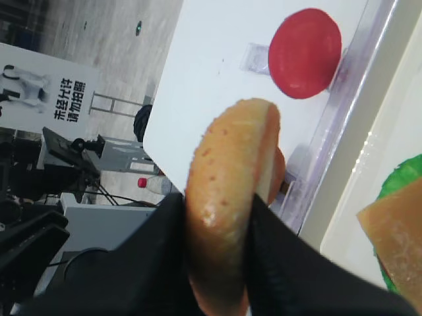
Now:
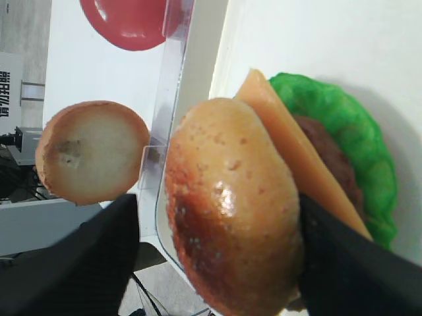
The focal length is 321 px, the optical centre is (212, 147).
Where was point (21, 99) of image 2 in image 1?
[90, 108]
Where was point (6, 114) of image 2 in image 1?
[76, 119]
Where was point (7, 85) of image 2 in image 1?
[81, 94]
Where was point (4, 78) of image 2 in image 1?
[80, 88]
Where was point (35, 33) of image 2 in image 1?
[108, 50]
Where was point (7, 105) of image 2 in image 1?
[78, 112]
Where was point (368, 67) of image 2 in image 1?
out of view
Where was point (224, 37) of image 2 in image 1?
[384, 97]
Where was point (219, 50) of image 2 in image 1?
[376, 107]
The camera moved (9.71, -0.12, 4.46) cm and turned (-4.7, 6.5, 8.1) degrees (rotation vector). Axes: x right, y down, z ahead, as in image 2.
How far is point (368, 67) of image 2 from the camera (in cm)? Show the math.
Match in image 1: out of view, so can't triangulate
Estimated depth ≈ 16.3 cm
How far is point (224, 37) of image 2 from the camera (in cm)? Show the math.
Match in image 1: (384, 97)
Lens distortion: small
Without the rotation = (384, 97) rotated by (4.7, -6.5, -8.1) degrees = (332, 52)
Parallax in x = 332 - 224 = 108 px
Pixels from centre = 332 - 212 = 120 px
Depth = (focal length · move right - pixels from centre · move ahead) / parallax = (321 · 9.71 - 120 · 4.46) / 108 = (3116.91 - 535.2) / 108 = 2581.71 / 108 = 23.9 cm
